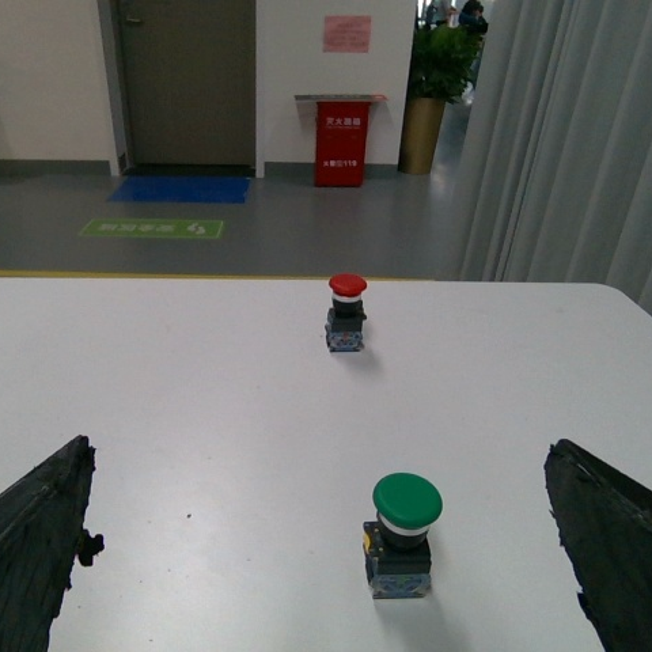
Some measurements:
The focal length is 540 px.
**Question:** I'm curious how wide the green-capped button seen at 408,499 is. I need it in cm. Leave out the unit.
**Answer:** 3.6

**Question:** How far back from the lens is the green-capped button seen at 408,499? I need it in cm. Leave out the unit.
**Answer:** 29.1

